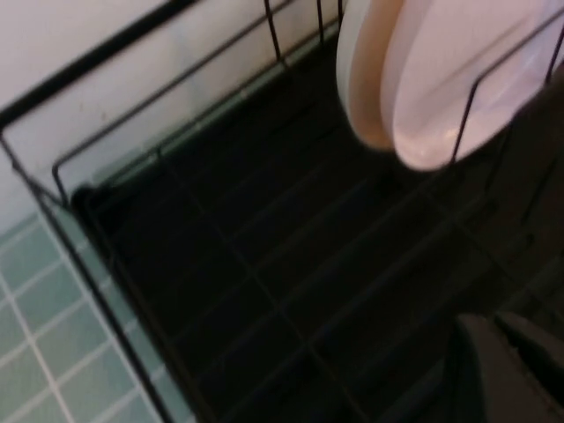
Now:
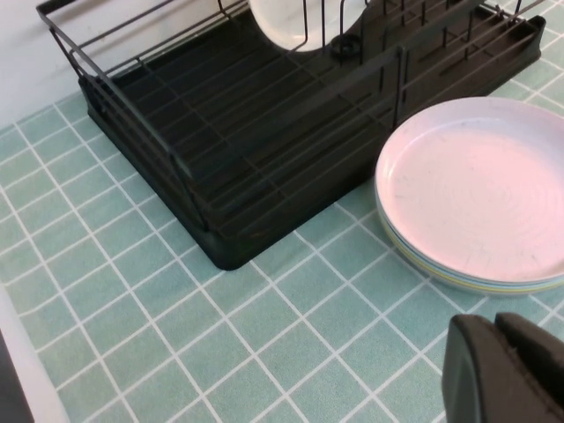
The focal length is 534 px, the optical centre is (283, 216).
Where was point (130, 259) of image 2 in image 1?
out of view
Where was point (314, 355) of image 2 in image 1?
out of view
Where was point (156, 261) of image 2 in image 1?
out of view
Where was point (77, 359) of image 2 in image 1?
out of view
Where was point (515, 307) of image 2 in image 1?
out of view
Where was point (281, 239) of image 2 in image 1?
out of view
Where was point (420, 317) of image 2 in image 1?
out of view
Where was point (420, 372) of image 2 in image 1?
out of view
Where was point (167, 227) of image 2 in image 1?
out of view
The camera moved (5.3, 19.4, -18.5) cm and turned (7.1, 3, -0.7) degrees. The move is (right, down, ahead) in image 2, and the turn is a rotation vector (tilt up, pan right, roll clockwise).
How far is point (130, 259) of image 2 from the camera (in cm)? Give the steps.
Same point in image 1: out of view, so can't triangulate
Depth by eye ~ 46.4 cm
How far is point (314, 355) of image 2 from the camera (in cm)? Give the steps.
Same point in image 1: out of view, so can't triangulate
Depth by eye ~ 39.7 cm
